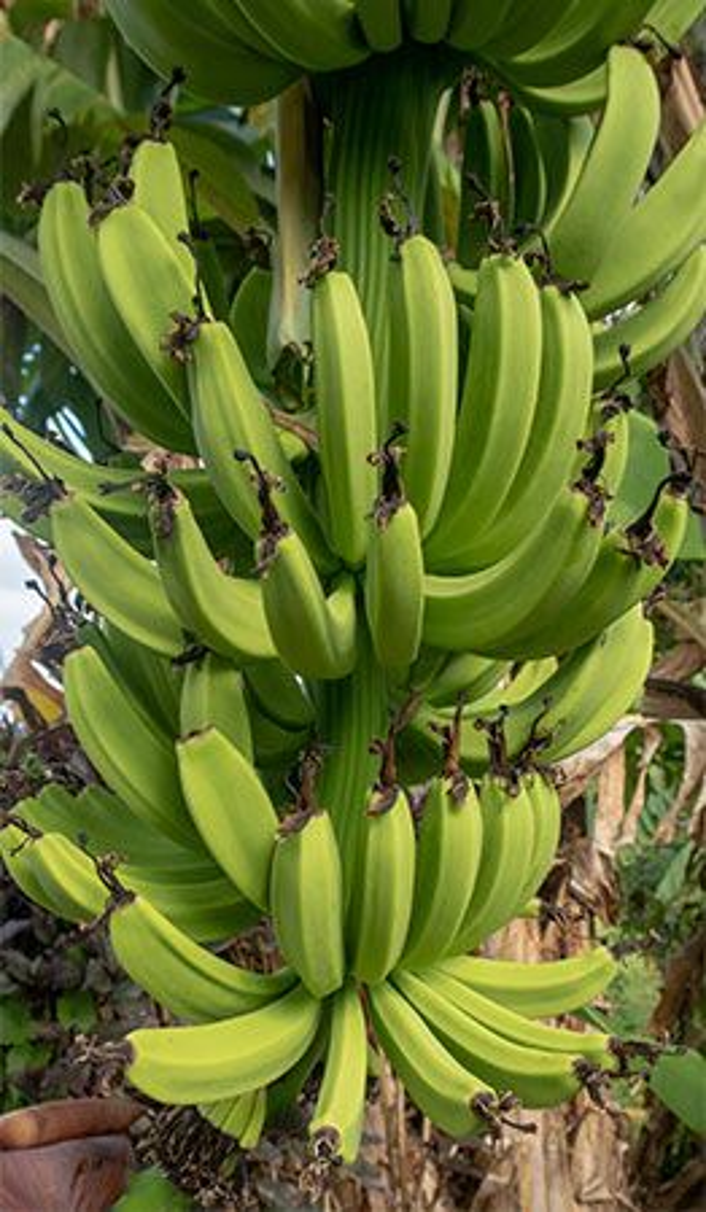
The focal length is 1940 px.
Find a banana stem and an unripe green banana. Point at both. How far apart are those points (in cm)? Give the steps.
Banana stem: at (367, 149), depth ~ 105.6 cm
Unripe green banana: at (421, 370), depth ~ 98.0 cm
Gap in the image plane ~ 13.3 cm
Depth gap = 105.6 - 98.0 = 7.6 cm
Straight-line distance = sqrt(gap in the image plane**2 + depth gap**2) = sqrt(13.3**2 + 7.6**2) = 15.3 cm
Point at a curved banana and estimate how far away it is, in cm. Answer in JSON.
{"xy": [491, 408], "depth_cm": 99.2}
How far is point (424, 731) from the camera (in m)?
1.051
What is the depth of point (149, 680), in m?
1.068
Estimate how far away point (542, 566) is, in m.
0.941
